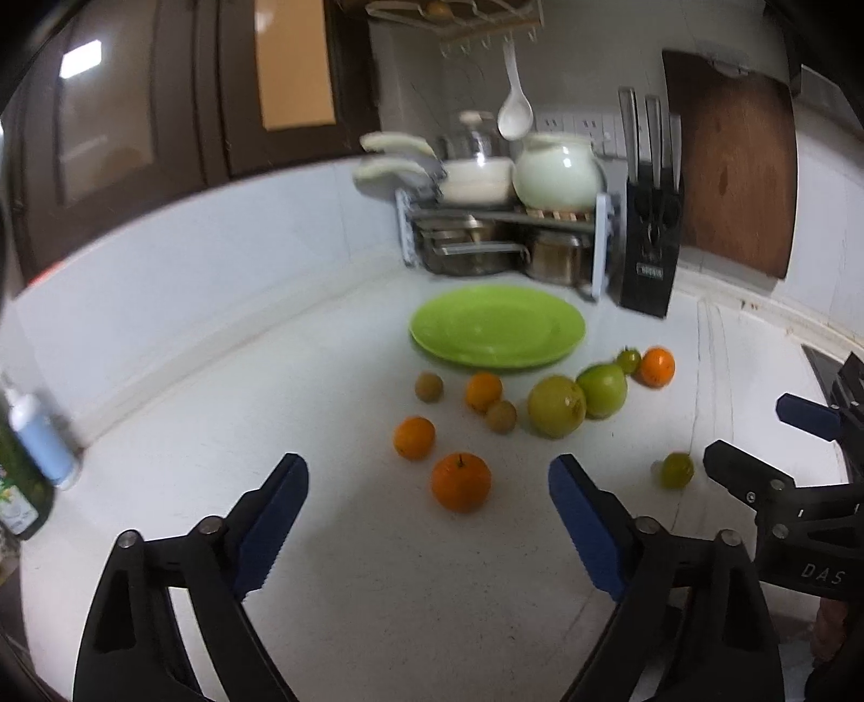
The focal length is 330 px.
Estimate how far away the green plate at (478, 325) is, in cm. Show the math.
Actual size ~ 21.7 cm
Edge pixels: (411, 322), (585, 331)
Apparent size = sqrt((585 - 411)**2 + (331 - 322)**2) = 174 px
Depth = focal length * actual size / apparent size = 330 * 21.7 / 174 = 41.2 cm
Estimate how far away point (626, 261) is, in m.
0.41
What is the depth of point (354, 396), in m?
0.34
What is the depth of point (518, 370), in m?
0.34
